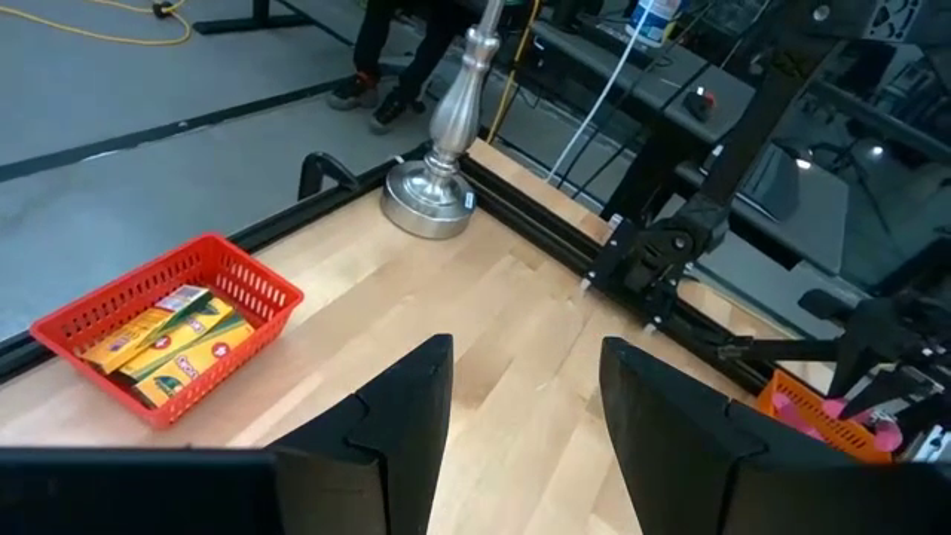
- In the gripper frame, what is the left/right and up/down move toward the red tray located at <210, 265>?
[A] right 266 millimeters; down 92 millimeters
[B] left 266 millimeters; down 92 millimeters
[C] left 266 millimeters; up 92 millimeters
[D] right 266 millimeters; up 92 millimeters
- B
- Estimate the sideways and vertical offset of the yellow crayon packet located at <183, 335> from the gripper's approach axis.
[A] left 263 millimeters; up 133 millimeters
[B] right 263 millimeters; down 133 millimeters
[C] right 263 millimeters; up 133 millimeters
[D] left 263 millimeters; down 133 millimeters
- D
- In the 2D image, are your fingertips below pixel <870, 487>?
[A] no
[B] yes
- A
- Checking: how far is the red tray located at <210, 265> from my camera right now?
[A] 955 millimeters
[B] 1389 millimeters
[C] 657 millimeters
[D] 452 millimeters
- D
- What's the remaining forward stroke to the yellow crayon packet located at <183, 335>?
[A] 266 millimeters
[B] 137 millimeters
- A
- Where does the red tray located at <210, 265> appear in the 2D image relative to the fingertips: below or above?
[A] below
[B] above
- B
